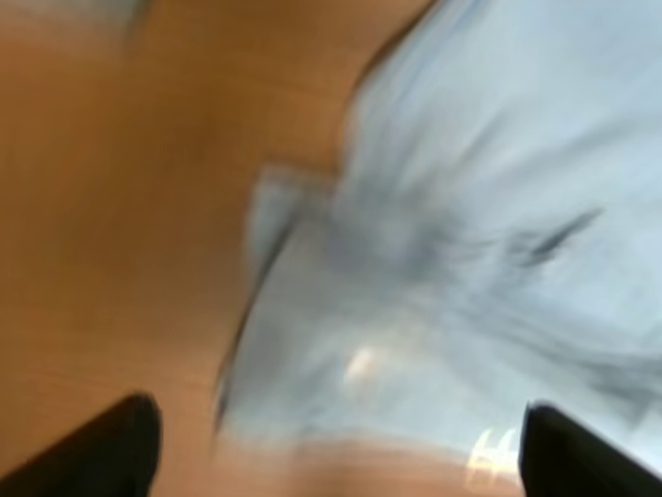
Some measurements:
Q: Let me know the depth of the point at x=651, y=56. Spell it out.
A: Two hundred twenty-one millimetres
Q: What's the z-distance of the point at x=246, y=4 from the camera? Spell it out.
A: Two hundred twenty-five millimetres
Q: Work out how far the point at x=418, y=481 is from the camera's viewpoint. Spell it out.
A: Two hundred ninety-eight millimetres
Q: Estimate the real-world distance between the point at x=651, y=56 and the point at x=246, y=4. Spell it out.
A: One hundred seventy-four millimetres
Q: The point at x=316, y=38 is how far from the camera? Spell it out.
A: Two hundred twenty-seven millimetres
Q: In the actual world, the point at x=70, y=319 is how far from the point at x=124, y=147? Spell it out.
A: Ninety-six millimetres
Q: Estimate, in the real 3D scene, the distance from the point at x=316, y=38 to the point at x=418, y=481. Spell it out.
A: Two hundred thirty-six millimetres
